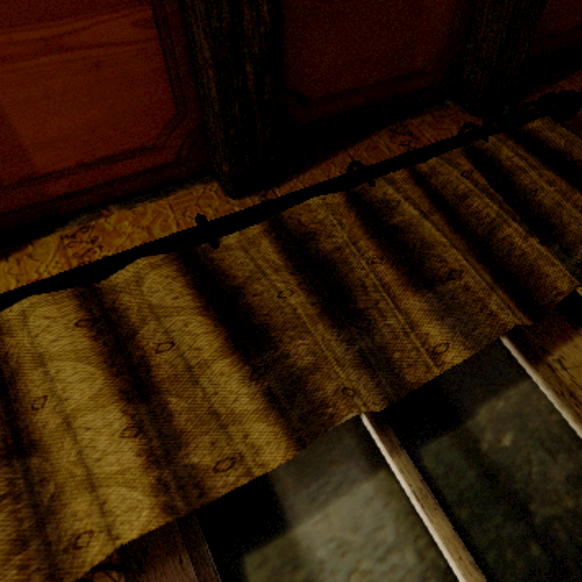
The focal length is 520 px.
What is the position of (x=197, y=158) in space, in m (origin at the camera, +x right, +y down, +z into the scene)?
(-0.24, -0.36, 1.46)

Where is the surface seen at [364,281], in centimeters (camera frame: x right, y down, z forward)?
(15, -2, 104)

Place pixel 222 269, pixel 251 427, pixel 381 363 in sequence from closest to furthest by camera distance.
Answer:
pixel 251 427
pixel 381 363
pixel 222 269

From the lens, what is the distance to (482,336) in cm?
96

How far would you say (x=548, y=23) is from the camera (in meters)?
1.63

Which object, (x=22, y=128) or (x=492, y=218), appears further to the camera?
(x=22, y=128)

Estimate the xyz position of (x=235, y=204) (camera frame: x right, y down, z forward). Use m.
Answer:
(-0.14, -0.24, 1.45)

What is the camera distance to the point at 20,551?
818 mm

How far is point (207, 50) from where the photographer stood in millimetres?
1093

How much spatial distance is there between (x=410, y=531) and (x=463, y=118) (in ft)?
4.12

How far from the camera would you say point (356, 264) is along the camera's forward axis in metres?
1.06

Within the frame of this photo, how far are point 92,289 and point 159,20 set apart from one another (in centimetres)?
57

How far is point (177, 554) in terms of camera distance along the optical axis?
3.24 ft

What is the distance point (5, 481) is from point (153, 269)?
0.40 m

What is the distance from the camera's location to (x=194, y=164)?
4.82 feet

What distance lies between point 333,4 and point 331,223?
0.58m

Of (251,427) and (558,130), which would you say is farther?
(558,130)

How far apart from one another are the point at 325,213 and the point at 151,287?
1.24ft

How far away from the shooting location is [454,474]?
1090mm

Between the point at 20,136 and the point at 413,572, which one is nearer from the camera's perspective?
the point at 413,572

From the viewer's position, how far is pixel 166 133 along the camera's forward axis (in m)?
1.36

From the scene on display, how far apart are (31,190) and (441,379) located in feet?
3.46

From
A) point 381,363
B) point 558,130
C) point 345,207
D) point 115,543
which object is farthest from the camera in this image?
point 558,130
